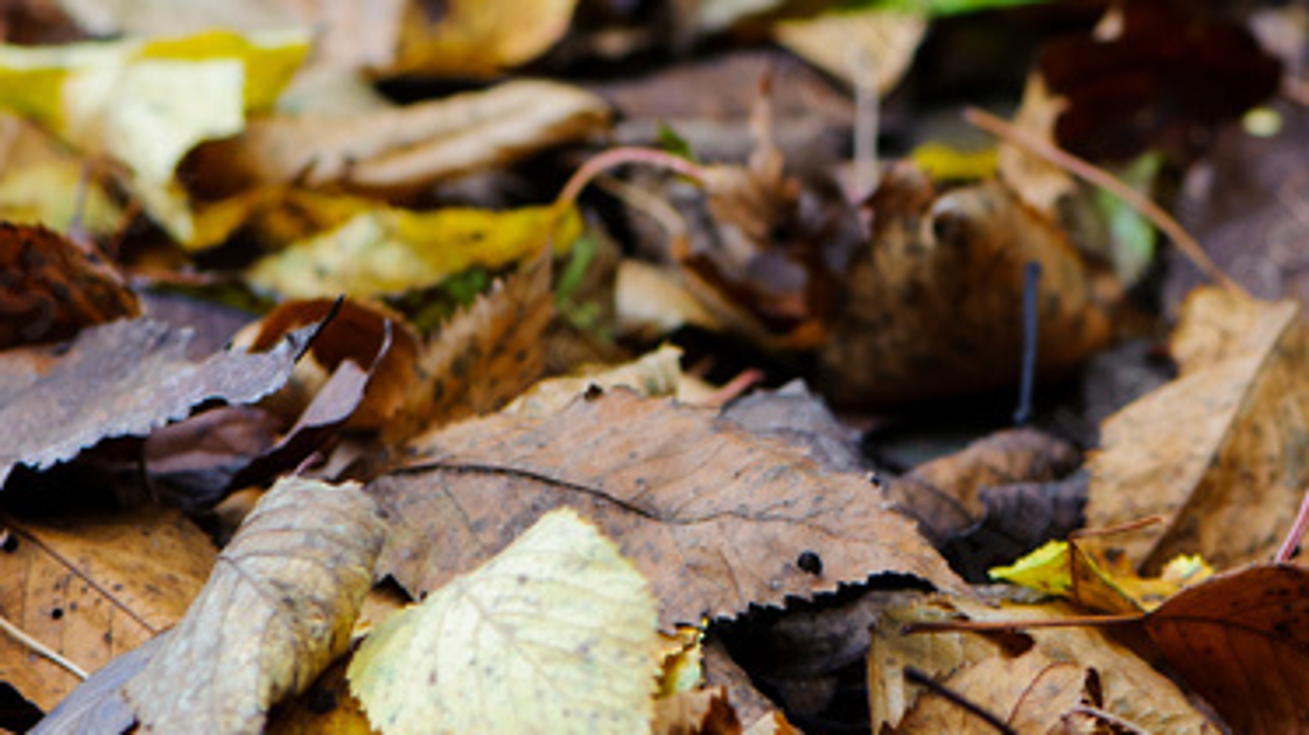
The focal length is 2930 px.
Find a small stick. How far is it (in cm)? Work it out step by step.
Position in the image: (1111, 187)
Endpoints: (964, 110), (1244, 288)
Apparent size = sqrt((1244 - 964)^2 + (288 - 110)^2) = 332 px
True size: about 4.2 cm
Distance from the camera = focal length * true size / apparent size = 2930 * 4.2 / 332 = 37.1 cm
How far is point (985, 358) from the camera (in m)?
0.34
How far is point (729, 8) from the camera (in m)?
0.39
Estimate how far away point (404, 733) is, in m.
0.26
